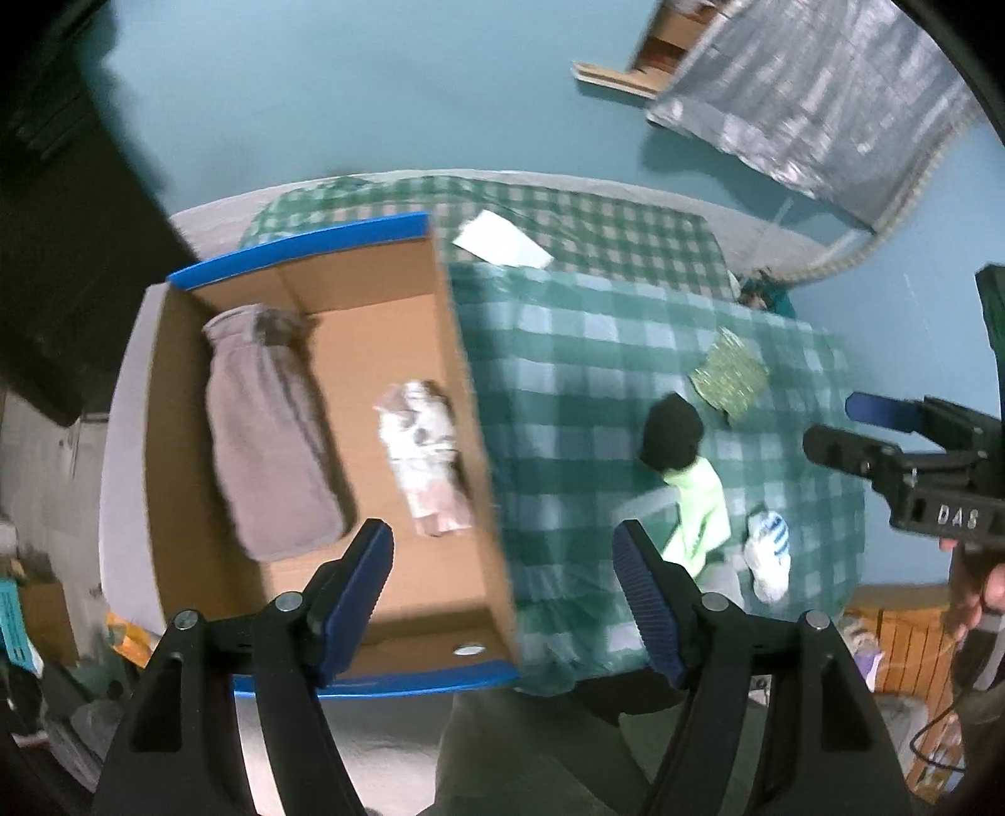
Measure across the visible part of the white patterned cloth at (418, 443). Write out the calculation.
Physical size ≈ 11.6 cm
Edges: (407, 381), (436, 536)
Size in the image = √((436 - 407)² + (536 - 381)²) = 158 px
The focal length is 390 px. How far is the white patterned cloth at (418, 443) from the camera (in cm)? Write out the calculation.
Depth = focal length × physical size / size in the image = 390 × 11.6 / 158 = 28.6 cm
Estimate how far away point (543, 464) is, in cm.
32.3
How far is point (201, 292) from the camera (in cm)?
23.9
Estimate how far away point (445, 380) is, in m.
0.328
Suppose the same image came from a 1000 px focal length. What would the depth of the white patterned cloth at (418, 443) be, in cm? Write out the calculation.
Depth = focal length × physical size / size in the image = 1000 × 11.6 / 158 = 73.4 cm
